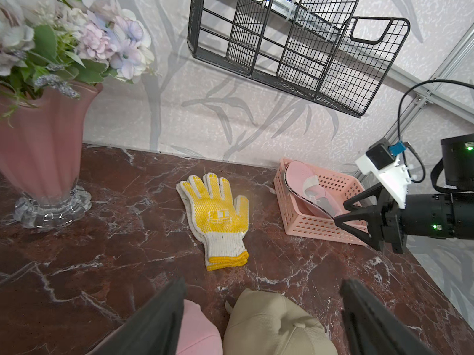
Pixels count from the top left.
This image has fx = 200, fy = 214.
fingertips to the wht cam mount at (391, 178) ... 26.0 cm.
